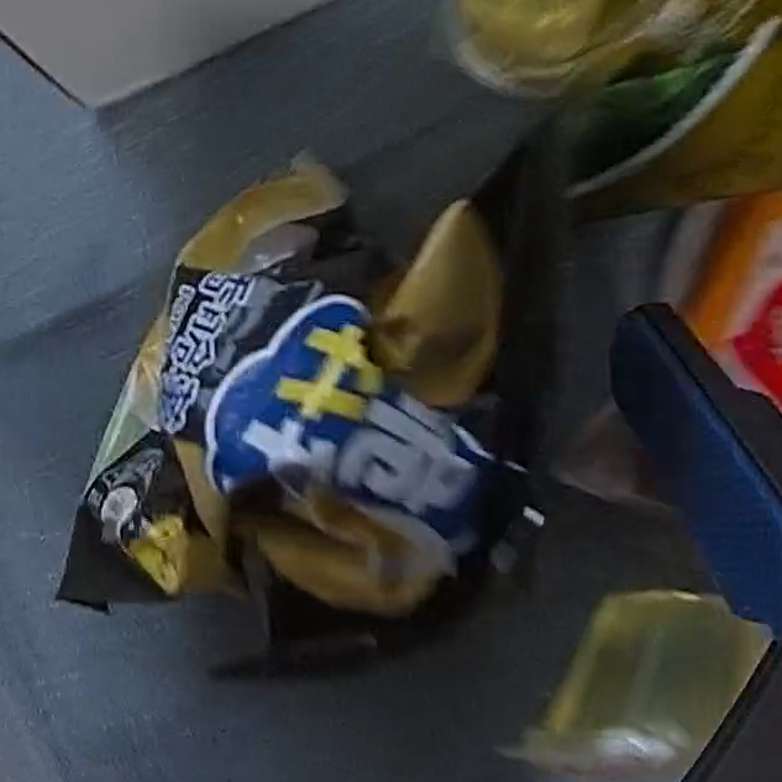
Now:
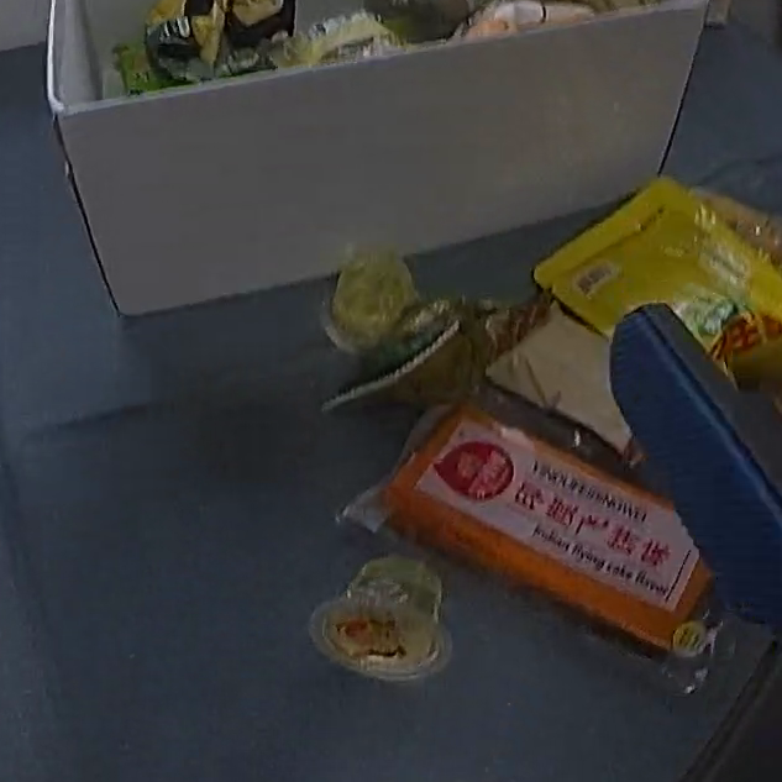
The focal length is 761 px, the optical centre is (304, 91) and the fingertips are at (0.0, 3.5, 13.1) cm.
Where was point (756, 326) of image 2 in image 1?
out of view
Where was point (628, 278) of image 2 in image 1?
out of view
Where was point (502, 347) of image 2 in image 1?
out of view
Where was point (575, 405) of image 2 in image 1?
out of view
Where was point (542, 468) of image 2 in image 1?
out of view
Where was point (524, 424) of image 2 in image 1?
out of view
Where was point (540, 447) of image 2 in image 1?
out of view
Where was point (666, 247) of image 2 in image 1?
out of view
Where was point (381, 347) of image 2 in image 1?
[585, 80]
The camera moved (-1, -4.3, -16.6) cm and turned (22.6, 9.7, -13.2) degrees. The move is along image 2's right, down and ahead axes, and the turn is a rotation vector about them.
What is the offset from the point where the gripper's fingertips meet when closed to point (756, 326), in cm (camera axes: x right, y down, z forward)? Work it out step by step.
In image 1: out of view, so can't triangulate
Depth ≈ 25.9 cm
Right of the camera ≈ 18.4 cm
Down from the camera ≈ 9.6 cm
From the fingertips = (right, down, depth) - fingertips = (18.4, 9.6, 25.9) - (0.0, 3.5, 13.1) = (18.4, 6.1, 12.8) cm
Between the fingers? no
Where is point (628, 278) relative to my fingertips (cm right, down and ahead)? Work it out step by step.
In image 1: out of view, so can't triangulate
Depth ≈ 30.9 cm
Right of the camera ≈ 14.4 cm
Down from the camera ≈ 8.3 cm
From the fingertips = (right, down, depth) - fingertips = (14.4, 8.3, 30.9) - (0.0, 3.5, 13.1) = (14.4, 4.8, 17.8) cm
Between the fingers? no
